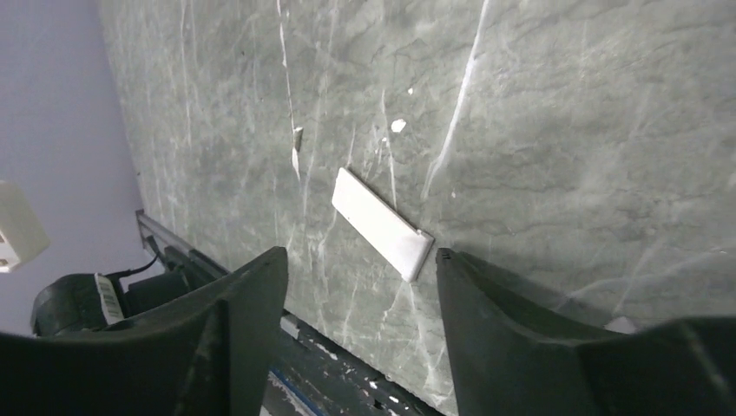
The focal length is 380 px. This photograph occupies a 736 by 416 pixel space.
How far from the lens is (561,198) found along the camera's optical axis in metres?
0.115

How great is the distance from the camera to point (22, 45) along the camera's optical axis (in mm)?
523

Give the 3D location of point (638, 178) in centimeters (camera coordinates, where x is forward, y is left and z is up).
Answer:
(9.9, -7.0, 0.7)

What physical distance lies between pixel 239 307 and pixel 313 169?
0.411 feet

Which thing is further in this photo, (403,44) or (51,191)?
(51,191)

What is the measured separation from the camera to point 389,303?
0.619ft

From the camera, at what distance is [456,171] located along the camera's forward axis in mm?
141

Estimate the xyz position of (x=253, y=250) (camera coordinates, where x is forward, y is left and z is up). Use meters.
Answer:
(0.305, 0.099, -0.036)

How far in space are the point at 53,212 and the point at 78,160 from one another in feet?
0.286

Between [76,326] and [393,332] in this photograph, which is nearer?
[393,332]

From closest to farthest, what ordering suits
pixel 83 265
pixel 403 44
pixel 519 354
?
1. pixel 519 354
2. pixel 403 44
3. pixel 83 265

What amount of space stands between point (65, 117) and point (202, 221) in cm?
37.1

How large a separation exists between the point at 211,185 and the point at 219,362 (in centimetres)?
29.0

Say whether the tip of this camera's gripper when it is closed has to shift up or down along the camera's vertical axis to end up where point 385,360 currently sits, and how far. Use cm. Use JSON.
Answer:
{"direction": "down", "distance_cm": 6.4}

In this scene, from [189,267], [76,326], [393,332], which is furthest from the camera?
[189,267]

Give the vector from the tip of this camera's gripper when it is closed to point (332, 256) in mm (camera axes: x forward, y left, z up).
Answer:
(68, 18, -11)

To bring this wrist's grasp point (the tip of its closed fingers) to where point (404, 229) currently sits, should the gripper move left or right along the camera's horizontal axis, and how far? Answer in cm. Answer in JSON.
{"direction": "right", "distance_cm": 1.9}

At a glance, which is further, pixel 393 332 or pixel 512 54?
pixel 393 332

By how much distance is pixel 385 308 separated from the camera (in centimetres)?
19.1

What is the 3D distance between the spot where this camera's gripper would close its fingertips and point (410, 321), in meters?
0.052

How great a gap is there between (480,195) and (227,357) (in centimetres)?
9.5

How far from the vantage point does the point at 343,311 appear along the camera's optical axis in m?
0.223

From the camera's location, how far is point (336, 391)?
249 millimetres

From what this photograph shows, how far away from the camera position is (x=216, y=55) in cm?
27.4

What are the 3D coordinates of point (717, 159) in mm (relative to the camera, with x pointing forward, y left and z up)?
(86, -79, 11)

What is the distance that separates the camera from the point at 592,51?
100 millimetres

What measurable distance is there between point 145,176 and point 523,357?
61.4 centimetres
